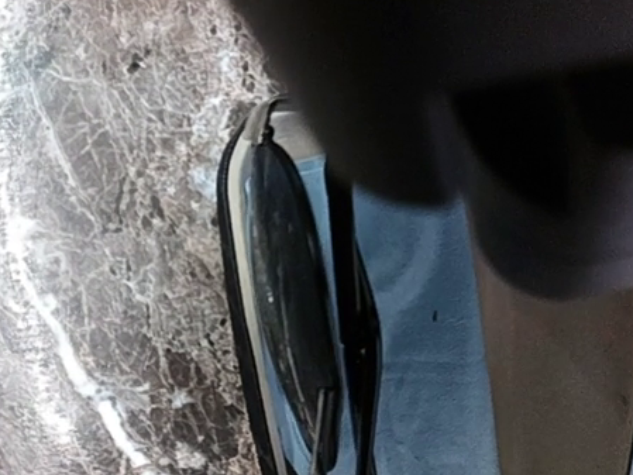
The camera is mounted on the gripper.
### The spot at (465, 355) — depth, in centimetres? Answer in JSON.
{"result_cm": 12.7}

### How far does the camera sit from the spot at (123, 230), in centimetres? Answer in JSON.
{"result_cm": 11.9}

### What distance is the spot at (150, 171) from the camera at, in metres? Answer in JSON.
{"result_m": 0.120}

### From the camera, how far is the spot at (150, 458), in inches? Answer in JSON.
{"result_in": 5.0}

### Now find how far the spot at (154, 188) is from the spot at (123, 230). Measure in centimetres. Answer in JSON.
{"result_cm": 1.4}

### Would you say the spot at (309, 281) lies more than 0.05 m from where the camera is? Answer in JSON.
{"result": true}

